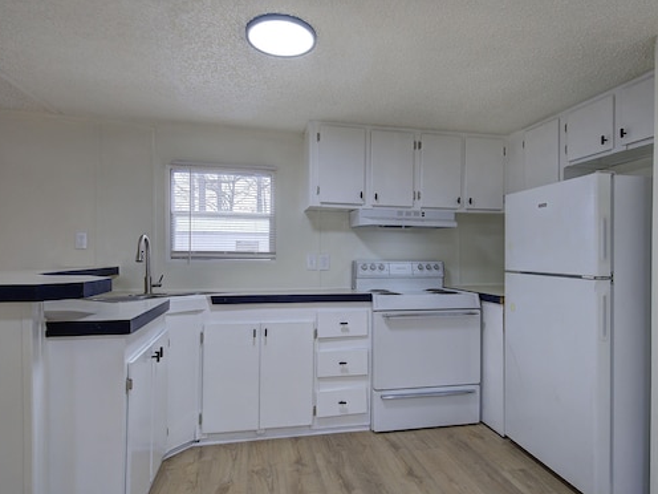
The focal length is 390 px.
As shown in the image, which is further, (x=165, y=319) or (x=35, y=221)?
(x=35, y=221)

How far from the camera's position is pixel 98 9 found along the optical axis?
1625 mm

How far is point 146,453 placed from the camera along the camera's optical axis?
5.79 ft

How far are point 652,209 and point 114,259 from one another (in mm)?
3311

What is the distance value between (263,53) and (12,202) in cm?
216

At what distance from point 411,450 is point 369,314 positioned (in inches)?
34.5

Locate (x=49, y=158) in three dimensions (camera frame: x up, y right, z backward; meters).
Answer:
(0.62, -1.97, -2.85)

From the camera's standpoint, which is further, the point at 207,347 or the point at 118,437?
the point at 207,347

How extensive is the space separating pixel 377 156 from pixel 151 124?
1.69 metres

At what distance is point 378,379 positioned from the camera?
2604mm

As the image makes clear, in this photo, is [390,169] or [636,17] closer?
[636,17]

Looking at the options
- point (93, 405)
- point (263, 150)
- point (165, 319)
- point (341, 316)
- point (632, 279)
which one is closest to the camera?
point (93, 405)

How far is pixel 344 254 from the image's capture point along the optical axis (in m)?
3.20

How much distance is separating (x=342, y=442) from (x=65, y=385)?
166 cm

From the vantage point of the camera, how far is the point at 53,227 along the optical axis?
2.85 m

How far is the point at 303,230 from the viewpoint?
3151mm

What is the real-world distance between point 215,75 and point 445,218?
186 cm

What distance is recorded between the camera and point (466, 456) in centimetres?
227

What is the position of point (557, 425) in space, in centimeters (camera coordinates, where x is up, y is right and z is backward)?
(-94, 121, -201)

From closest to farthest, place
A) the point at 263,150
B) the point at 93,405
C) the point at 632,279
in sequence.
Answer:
the point at 93,405
the point at 632,279
the point at 263,150

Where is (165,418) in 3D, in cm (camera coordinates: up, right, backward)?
(-96, -90, -218)

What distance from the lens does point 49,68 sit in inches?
84.1

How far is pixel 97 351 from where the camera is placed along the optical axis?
1431 mm
